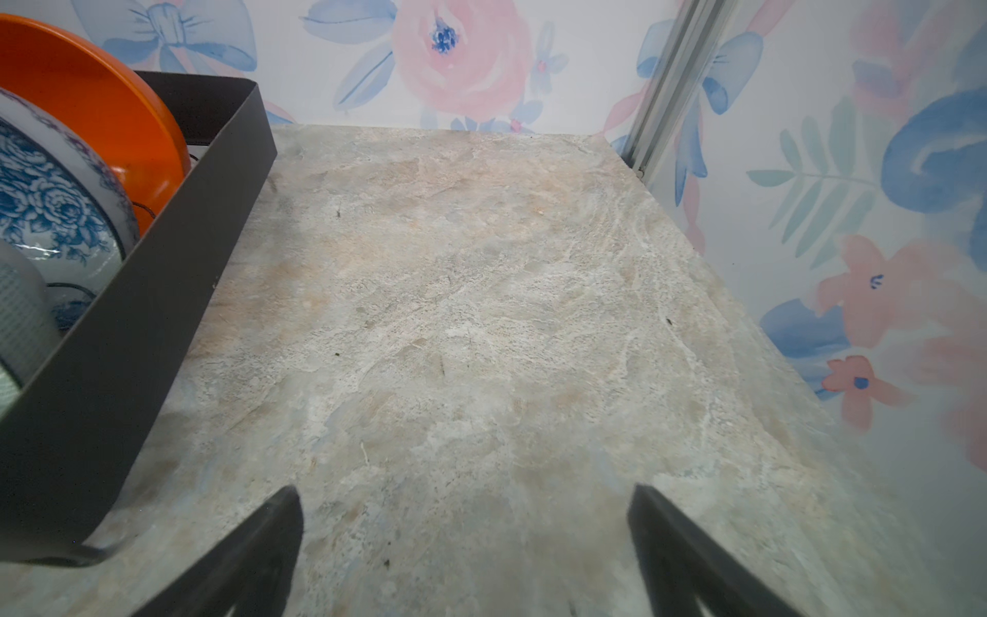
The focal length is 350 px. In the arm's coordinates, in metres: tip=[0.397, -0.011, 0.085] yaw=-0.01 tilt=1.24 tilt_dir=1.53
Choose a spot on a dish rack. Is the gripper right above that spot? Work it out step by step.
Dish rack: at (77, 422)
Where the gripper would land: (457, 564)
Offset right in the image ≈ -0.135 m
Offset up in the image ≈ 0.025 m
Image right, in the arm's axes = (cos(yaw), sin(yaw)) = (cos(-0.01), sin(-0.01)) = (1.000, -0.010)
Image up, in the arm's axes = (-sin(yaw), cos(yaw)) = (0.010, 1.000)
Move = offset right × image right + offset up × image up = -0.135 × (1.000, -0.010) + 0.025 × (0.010, 1.000) = (-0.135, 0.026) m
Target = tip + move = (0.397, -0.011) + (-0.135, 0.026) = (0.262, 0.015) m
Length of the move = √((-0.135)² + 0.026²) = 0.137 m
Lined up (within 0.02 m)? 0.137 ≥ 0.02, so no
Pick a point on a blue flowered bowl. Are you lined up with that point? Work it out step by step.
Blue flowered bowl: at (67, 213)
Where the gripper would land: (457, 564)
Offset right in the image ≈ -0.233 m
Offset up in the image ≈ 0.143 m
Image right, in the arm's axes = (cos(yaw), sin(yaw)) = (cos(-0.01), sin(-0.01)) = (1.000, -0.010)
Image up, in the arm's axes = (-sin(yaw), cos(yaw)) = (0.010, 1.000)
Move = offset right × image right + offset up × image up = -0.233 × (1.000, -0.010) + 0.143 × (0.010, 1.000) = (-0.232, 0.145) m
Target = tip + move = (0.397, -0.011) + (-0.232, 0.145) = (0.165, 0.134) m
Length of the move = √((-0.232)² + 0.145²) = 0.274 m
Lined up (within 0.02 m)? 0.274 ≥ 0.02, so no
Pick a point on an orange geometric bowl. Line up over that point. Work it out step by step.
Orange geometric bowl: at (145, 148)
Where the gripper would land: (457, 564)
Offset right in the image ≈ -0.213 m
Offset up in the image ≈ 0.191 m
Image right, in the arm's axes = (cos(yaw), sin(yaw)) = (cos(-0.01), sin(-0.01)) = (1.000, -0.010)
Image up, in the arm's axes = (-sin(yaw), cos(yaw)) = (0.010, 1.000)
Move = offset right × image right + offset up × image up = -0.213 × (1.000, -0.010) + 0.191 × (0.010, 1.000) = (-0.211, 0.193) m
Target = tip + move = (0.397, -0.011) + (-0.211, 0.193) = (0.186, 0.182) m
Length of the move = √((-0.211)² + 0.193²) = 0.286 m
Lined up already (within 0.02 m)? 0.286 ≥ 0.02, so no
